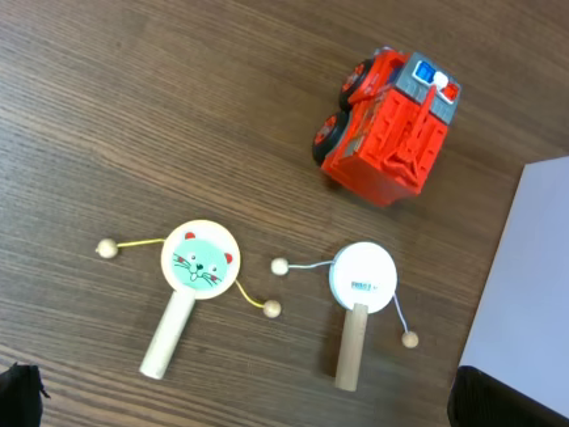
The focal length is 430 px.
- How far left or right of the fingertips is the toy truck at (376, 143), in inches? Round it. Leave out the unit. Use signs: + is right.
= +3
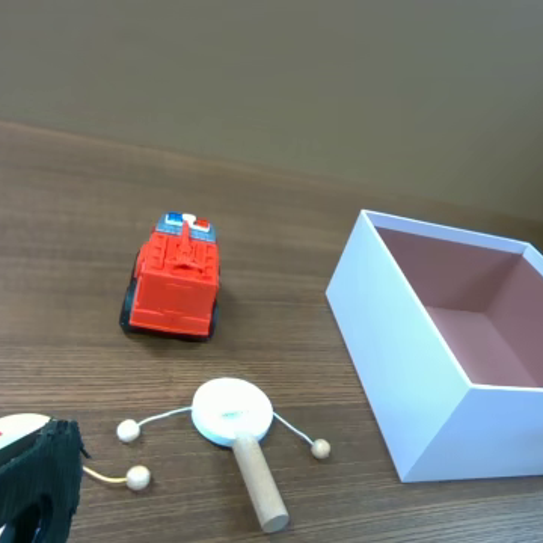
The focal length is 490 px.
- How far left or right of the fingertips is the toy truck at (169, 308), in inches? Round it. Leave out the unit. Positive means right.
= -4
